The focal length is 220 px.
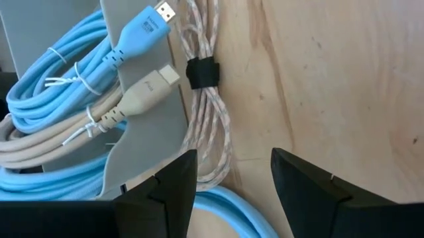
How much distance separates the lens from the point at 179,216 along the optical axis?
2.84 inches

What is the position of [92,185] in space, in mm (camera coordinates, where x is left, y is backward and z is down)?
(77, -136, 41)

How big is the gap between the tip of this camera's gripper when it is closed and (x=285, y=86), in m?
0.057

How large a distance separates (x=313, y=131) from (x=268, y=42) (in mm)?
61

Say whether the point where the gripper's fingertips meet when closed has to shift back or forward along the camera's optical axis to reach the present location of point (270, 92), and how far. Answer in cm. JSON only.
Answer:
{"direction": "forward", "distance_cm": 3.0}

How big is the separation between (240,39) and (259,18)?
18 mm

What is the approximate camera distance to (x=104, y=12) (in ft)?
0.441

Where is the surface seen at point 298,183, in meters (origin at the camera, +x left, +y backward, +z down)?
(-0.031, -0.077, 0.023)

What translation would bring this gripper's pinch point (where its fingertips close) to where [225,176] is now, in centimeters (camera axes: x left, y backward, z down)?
(0.1, -5.3, 2.4)

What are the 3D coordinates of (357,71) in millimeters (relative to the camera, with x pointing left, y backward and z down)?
(-73, -108, -25)

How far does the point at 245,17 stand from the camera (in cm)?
14.1

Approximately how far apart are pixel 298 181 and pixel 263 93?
7.6cm

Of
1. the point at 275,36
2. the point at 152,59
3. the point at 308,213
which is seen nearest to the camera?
the point at 308,213

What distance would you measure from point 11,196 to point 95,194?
53 mm

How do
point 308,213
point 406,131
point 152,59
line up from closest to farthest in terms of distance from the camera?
point 308,213 → point 406,131 → point 152,59

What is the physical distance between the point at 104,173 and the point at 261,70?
0.117 metres

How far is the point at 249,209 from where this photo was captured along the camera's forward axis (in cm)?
14.9

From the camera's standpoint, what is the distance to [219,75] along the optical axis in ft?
0.530

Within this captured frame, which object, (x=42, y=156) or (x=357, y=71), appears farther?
(x=42, y=156)

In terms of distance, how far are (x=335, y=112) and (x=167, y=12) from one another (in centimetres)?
11.8

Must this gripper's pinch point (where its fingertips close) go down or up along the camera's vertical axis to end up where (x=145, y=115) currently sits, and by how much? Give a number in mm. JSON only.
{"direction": "up", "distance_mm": 22}

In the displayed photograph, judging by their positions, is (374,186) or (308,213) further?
(374,186)

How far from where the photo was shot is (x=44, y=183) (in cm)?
13.4

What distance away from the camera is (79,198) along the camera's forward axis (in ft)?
0.445

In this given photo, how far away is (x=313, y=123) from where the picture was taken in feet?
0.412

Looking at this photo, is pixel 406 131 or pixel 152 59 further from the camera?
pixel 152 59

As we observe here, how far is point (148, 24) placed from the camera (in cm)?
13.2
